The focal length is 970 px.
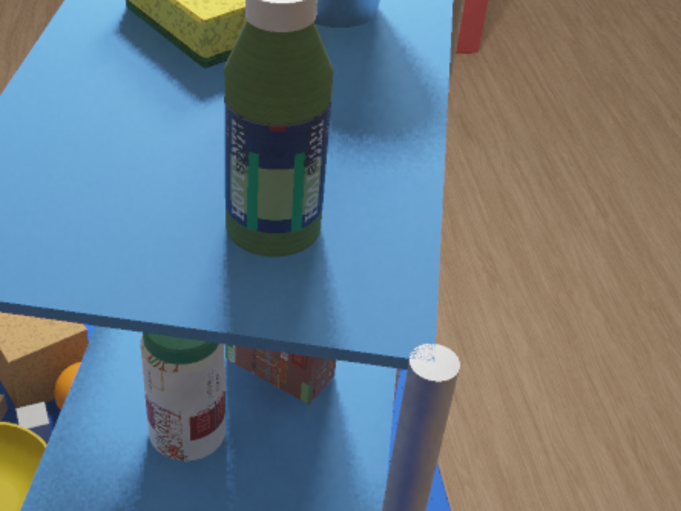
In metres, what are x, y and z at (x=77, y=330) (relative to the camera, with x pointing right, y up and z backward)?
(-0.307, -0.088, -1.104)

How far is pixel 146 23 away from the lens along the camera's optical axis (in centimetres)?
62.9

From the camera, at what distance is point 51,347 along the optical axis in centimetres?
108.8

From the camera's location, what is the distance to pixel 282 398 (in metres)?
0.78

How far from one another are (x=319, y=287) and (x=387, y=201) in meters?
0.07

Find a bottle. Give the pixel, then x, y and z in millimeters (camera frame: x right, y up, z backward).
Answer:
(276, 117), at (-27, 59, -414)

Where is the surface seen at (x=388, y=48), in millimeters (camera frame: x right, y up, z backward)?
(30, 131, -622)

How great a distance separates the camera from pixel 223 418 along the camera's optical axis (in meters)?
0.72

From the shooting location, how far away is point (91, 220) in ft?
1.57

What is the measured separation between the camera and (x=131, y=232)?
473 mm

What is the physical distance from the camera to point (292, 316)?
0.44 m

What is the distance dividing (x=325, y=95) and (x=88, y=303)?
0.14 meters

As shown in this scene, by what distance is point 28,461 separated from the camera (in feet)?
3.45
